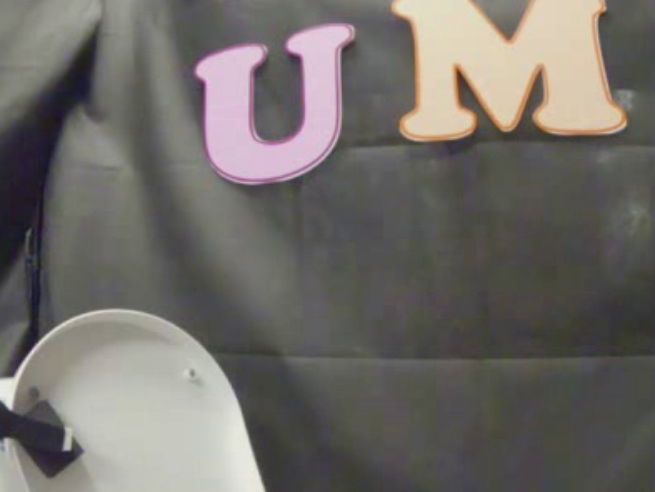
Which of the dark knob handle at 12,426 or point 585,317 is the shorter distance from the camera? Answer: the dark knob handle at 12,426
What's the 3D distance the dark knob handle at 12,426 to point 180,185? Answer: approx. 60.1 cm
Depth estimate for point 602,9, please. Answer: approx. 66.8 cm
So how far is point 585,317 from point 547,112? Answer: approx. 33.0 cm
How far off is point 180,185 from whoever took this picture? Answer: approx. 93.2 cm
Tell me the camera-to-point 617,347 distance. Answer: approx. 65.2 cm
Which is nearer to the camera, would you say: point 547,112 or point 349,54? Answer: point 547,112
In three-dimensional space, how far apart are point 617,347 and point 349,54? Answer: approx. 64.6 cm
